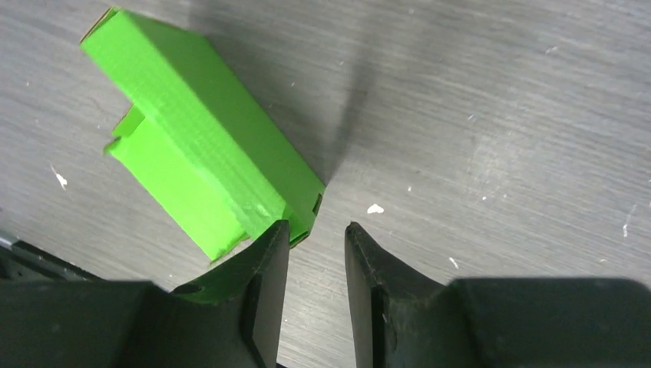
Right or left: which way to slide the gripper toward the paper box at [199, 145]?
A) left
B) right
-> A
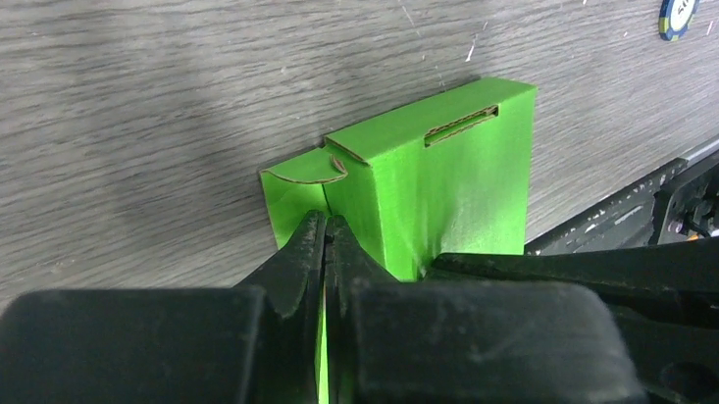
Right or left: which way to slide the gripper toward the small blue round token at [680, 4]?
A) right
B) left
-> A
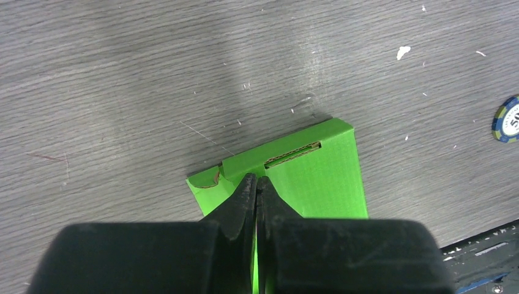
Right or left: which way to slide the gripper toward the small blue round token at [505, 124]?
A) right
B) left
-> A
